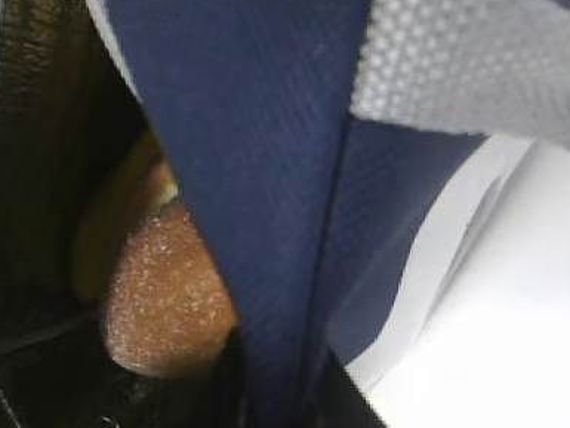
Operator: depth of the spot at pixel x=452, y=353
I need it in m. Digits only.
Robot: 0.321
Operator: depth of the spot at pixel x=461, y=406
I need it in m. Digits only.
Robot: 0.319
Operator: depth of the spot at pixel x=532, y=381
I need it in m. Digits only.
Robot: 0.310
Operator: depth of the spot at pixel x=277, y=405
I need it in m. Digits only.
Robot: 0.094
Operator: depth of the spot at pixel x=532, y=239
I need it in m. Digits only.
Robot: 0.311
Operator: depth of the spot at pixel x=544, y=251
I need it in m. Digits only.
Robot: 0.309
